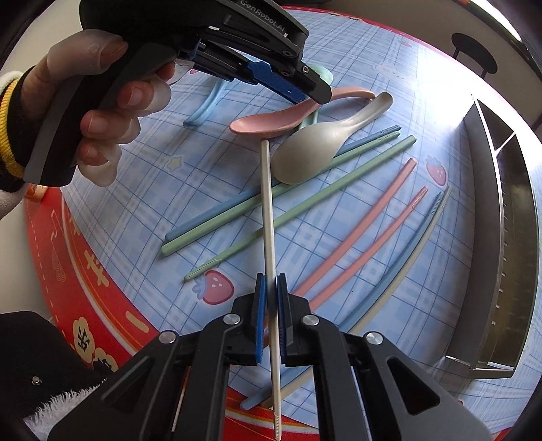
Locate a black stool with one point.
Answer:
(474,50)

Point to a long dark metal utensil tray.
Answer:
(501,237)

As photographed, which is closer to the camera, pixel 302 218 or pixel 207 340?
pixel 207 340

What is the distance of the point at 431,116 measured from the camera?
6.09 inches

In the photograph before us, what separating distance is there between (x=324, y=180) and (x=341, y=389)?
134mm

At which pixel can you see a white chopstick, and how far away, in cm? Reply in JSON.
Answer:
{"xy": [267, 210], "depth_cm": 13.5}

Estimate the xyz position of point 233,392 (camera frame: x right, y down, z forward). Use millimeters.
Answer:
(-25, 120, 113)

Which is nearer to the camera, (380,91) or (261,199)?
(261,199)

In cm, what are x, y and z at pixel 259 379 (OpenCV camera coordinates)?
(-0.6, 10.5, 11.5)

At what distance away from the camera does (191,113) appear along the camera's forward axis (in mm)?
193

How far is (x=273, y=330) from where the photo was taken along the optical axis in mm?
112

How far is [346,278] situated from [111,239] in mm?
210

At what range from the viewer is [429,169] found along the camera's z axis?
139mm

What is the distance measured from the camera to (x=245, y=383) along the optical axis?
11.5cm

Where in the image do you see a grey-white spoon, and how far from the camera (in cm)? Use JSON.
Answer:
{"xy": [314, 149], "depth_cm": 13.5}

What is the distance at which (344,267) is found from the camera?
12.9 centimetres

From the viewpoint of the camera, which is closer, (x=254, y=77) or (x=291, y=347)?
(x=291, y=347)

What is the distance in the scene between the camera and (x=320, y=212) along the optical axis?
0.468ft

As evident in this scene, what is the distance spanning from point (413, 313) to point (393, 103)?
0.656 feet

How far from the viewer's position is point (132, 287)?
0.15m

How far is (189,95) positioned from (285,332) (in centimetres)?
26.0
